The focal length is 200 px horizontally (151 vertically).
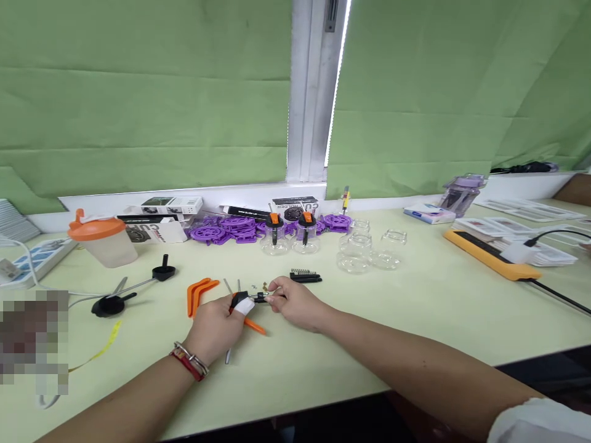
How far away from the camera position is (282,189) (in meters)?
0.670

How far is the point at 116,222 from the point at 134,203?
137 millimetres

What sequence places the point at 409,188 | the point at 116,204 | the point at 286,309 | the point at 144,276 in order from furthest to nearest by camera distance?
the point at 409,188, the point at 116,204, the point at 144,276, the point at 286,309

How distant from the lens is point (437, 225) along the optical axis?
688mm

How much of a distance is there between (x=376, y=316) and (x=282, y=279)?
185 mm

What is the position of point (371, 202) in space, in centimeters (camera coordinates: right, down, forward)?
(28.9, -9.5, 77.6)

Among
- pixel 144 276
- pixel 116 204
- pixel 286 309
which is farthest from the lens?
pixel 116 204

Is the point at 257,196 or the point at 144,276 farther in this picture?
the point at 257,196

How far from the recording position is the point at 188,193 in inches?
23.78

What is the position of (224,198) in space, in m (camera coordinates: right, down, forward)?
(-0.233, -0.102, 0.629)

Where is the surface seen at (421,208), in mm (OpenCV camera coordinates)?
(471, -67, 774)

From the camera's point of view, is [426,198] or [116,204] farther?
[426,198]

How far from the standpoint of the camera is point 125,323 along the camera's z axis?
30.0 cm

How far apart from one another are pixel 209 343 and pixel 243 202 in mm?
512

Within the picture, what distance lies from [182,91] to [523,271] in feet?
3.063

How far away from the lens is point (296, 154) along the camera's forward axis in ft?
2.246

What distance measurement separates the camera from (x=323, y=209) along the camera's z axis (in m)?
0.739

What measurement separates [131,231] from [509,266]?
2.996 feet

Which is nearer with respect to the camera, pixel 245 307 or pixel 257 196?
pixel 245 307

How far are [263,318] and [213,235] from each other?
32.9 cm

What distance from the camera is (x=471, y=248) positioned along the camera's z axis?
21.34 inches

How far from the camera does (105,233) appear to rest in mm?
394

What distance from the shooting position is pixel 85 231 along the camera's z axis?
0.370 meters
